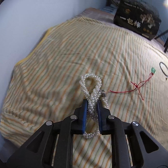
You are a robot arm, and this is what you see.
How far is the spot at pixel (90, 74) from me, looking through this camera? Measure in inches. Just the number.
6.1
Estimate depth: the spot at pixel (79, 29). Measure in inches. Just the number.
8.7
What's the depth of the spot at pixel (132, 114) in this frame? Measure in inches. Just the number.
5.1
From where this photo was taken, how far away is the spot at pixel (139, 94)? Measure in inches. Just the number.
5.7
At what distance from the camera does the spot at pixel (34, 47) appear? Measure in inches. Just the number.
7.7
